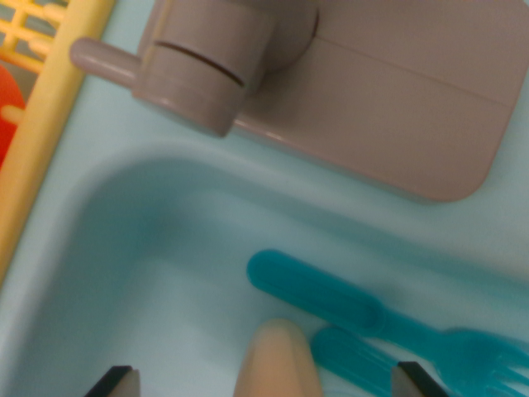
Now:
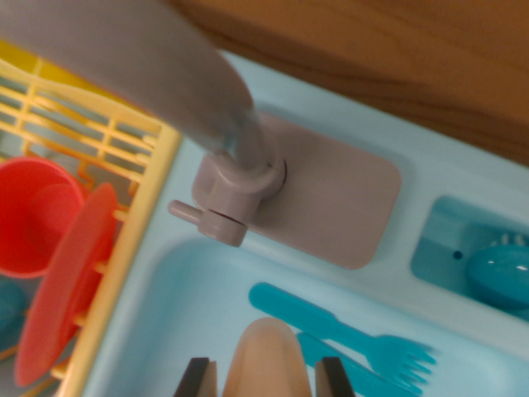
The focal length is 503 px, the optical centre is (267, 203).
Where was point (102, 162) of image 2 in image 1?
[10, 53]
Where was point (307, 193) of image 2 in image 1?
[359, 55]
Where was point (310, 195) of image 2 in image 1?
[365, 58]
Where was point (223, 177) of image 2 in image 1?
out of view
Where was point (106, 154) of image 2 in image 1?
[16, 40]
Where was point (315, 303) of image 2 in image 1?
[350, 281]
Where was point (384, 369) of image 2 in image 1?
[462, 382]
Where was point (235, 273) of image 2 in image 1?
[227, 236]
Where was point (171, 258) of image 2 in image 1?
[113, 199]
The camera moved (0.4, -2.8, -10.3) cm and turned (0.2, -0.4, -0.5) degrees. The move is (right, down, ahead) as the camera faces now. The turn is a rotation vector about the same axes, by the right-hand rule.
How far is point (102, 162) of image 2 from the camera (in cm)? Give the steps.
Match in image 1: (10, 53)
Lens distortion: small
With the camera's turn undone = (10, 53) rotated by (-0.2, 0.4, 0.5) degrees = (16, 53)
Shift in y = 53 − 162 = -109 px
Pixels from centre = 53 − 203 = -150 px
Depth = (focal length × move down − pixels from centre × move ahead) ÷ shift = (503 × (-2.8) − (-150) × (-10.3)) ÷ (-109) = (-1408.4 − 1545) ÷ (-109) = -2953.4 ÷ (-109) = 27.1 cm
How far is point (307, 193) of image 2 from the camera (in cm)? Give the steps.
Match in image 1: (359, 55)
Lens distortion: small
With the camera's turn undone = (359, 55) rotated by (-0.2, 0.4, 0.5) degrees = (364, 58)
Shift in y = 58 − 193 = -135 px
Pixels from centre = 58 − 203 = -145 px
Depth = (focal length × move down − pixels from centre × move ahead) ÷ shift = (503 × (-2.8) − (-145) × (-10.3)) ÷ (-135) = (-1408.4 − 1493.5) ÷ (-135) = -2901.9 ÷ (-135) = 21.5 cm
